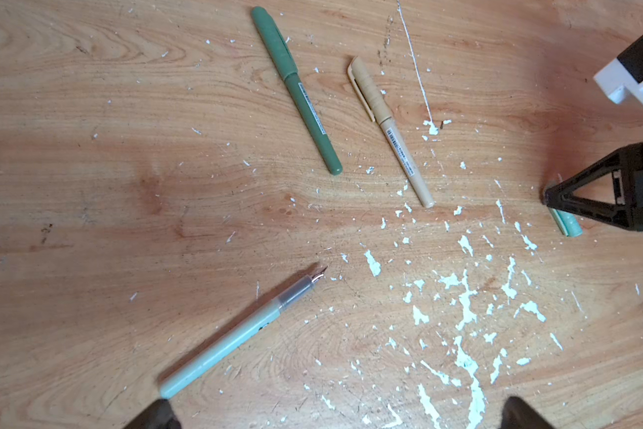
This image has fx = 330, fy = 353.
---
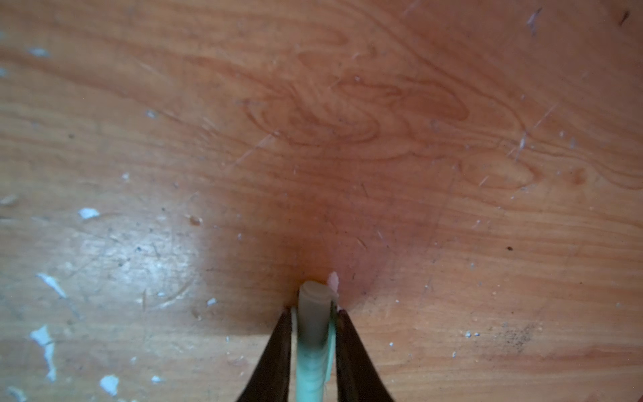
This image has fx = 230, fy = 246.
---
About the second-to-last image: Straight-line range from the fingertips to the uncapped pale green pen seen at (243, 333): 133mm.
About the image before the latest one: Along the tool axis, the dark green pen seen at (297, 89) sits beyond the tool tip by 220mm.
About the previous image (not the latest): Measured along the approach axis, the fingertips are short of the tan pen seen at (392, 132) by 230mm.
